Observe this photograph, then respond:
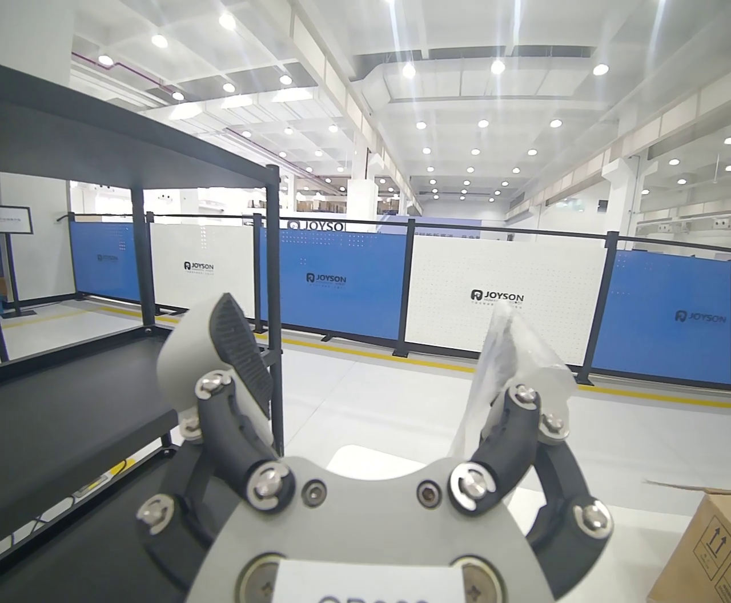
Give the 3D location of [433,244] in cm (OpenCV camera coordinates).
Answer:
(49.0, -45.7, 220.9)

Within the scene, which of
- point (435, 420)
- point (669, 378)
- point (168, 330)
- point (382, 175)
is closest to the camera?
point (168, 330)

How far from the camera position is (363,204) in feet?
17.094

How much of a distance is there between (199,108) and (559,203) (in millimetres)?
6678

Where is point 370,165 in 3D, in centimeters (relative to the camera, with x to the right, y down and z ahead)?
(-4.5, -267.4, 532.9)

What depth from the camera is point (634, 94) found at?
2.927 m

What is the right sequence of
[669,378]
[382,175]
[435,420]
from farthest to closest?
[382,175], [669,378], [435,420]

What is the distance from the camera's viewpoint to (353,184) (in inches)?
204.32

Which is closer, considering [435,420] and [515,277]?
[435,420]

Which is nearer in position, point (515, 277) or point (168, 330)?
point (168, 330)

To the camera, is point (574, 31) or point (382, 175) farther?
point (382, 175)

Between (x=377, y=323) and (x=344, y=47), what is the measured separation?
3.243m

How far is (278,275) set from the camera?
0.544 meters

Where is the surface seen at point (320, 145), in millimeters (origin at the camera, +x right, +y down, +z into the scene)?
(-1031, -3088, 5327)

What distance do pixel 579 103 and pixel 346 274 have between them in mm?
3866

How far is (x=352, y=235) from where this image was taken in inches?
92.86

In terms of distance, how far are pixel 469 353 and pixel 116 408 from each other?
2.305 metres

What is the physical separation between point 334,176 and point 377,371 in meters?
4.791

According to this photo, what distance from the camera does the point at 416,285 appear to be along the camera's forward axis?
2.308 metres

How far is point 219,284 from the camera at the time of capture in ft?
9.060

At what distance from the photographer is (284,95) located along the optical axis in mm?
3711

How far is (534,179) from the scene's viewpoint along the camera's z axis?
5347 mm

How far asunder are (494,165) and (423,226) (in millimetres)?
4236
